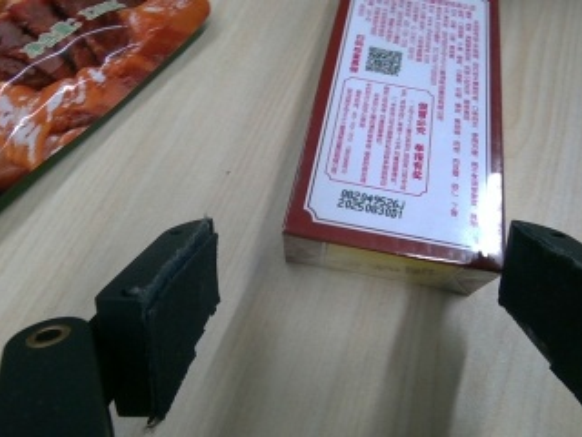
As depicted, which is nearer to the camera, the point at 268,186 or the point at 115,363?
the point at 115,363

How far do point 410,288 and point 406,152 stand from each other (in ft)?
0.136

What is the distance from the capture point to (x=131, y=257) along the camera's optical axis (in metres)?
0.125

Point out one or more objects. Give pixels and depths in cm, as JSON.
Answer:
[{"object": "snack bag", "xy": [51, 82], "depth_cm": 14.5}, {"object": "box", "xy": [413, 119], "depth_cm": 11.5}]

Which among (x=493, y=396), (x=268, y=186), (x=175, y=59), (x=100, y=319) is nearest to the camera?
(x=100, y=319)

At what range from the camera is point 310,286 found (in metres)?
0.120

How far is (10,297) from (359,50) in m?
0.130

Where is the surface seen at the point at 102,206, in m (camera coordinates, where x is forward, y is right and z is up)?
(0.133, -0.060, 0.004)

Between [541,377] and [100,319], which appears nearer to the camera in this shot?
[100,319]

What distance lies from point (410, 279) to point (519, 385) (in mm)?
42

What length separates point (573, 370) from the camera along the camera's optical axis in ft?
0.222

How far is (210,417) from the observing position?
0.348ft

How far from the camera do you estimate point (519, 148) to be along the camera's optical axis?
0.140m

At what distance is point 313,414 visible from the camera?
0.105 m

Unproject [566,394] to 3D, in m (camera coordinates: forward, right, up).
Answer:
(0.105, 0.078, -0.050)

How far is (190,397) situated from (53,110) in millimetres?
105

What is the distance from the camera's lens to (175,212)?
131 millimetres

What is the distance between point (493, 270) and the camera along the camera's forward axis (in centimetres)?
8.6
